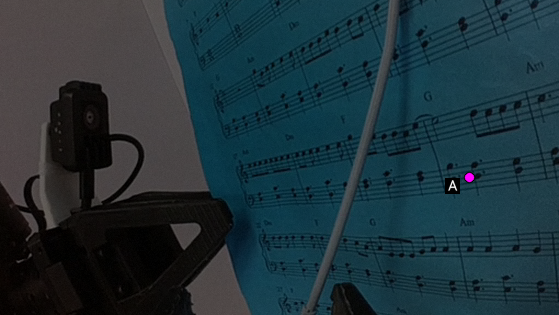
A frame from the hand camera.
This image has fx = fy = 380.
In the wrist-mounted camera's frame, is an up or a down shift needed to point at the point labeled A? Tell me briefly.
Looks like up.
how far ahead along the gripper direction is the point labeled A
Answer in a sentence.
It's 10 millimeters.
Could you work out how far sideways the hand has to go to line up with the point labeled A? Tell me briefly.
Approximately 55 millimeters to the right.
